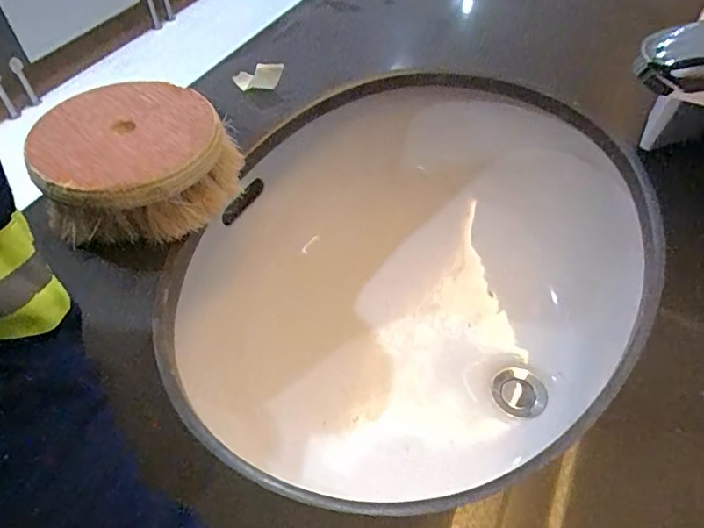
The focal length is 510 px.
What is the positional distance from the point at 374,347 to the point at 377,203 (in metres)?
0.161

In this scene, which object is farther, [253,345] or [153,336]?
[253,345]

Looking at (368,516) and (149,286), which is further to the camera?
(149,286)

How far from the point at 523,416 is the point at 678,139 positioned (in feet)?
0.911

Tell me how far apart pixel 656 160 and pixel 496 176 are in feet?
0.676

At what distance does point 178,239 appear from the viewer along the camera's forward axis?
1.235ft

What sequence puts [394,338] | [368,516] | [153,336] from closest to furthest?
[368,516] → [153,336] → [394,338]

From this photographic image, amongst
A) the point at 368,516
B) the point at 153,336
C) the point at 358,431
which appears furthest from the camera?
the point at 358,431

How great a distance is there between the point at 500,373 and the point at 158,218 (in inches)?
14.17

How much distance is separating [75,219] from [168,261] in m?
0.067

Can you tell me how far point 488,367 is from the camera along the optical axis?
1.731 feet

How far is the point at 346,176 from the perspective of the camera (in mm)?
555

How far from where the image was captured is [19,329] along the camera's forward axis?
232mm

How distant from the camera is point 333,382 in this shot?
0.488 metres

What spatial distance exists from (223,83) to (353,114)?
0.136 metres

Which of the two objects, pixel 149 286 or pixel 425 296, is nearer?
pixel 149 286

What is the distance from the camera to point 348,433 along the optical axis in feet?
1.509

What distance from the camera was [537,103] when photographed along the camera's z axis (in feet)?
1.715

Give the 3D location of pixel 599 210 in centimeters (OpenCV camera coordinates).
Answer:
(26.9, -5.8, 55.6)

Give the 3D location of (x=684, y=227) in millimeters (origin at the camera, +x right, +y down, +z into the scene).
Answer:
(318, -35, 489)

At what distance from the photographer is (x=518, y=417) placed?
0.492 metres

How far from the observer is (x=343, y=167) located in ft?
1.801

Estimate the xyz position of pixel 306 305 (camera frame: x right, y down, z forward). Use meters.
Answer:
(-0.046, 0.043, 0.524)
